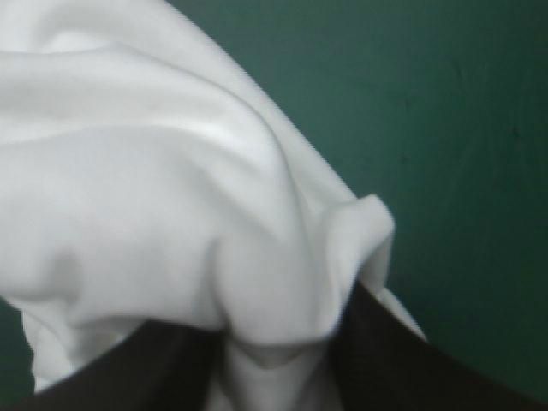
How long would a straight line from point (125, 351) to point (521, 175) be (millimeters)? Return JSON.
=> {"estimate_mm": 152}
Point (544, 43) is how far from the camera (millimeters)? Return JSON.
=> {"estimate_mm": 166}
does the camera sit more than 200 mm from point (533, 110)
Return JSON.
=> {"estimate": false}
